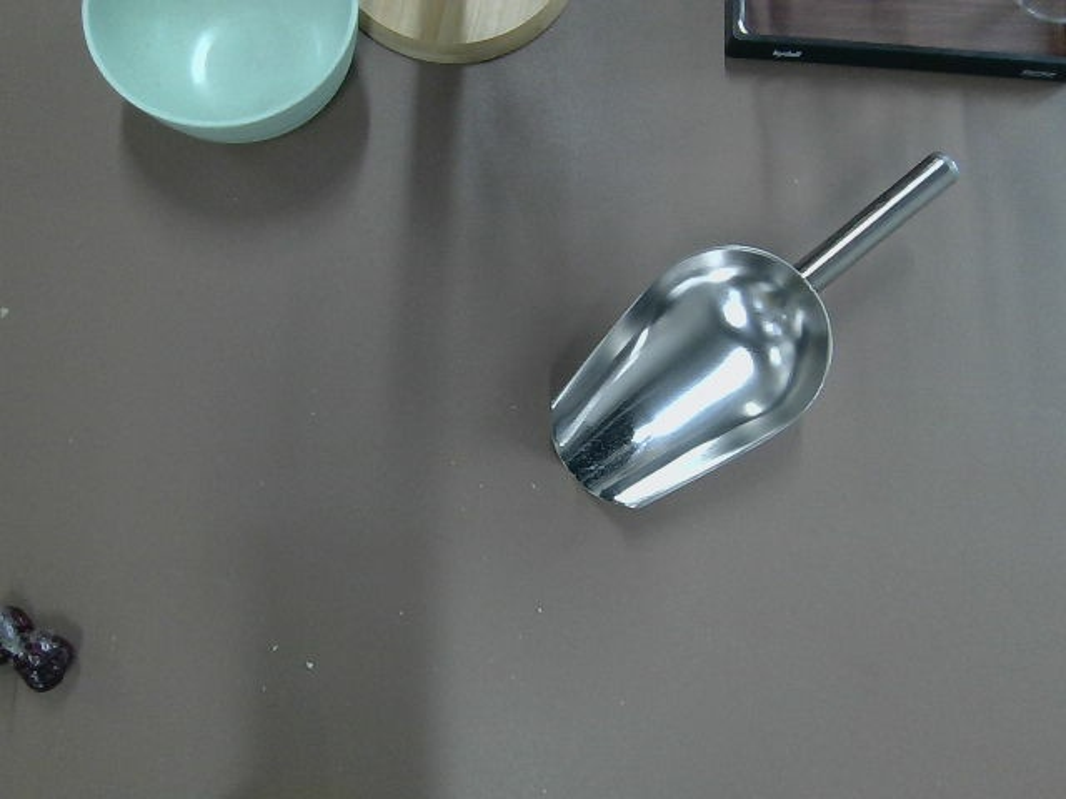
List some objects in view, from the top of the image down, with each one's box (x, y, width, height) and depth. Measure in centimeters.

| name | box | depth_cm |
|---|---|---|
| mint green bowl | [82, 0, 276, 143] | 42.4 |
| metal scoop | [551, 153, 407, 355] | 39.3 |

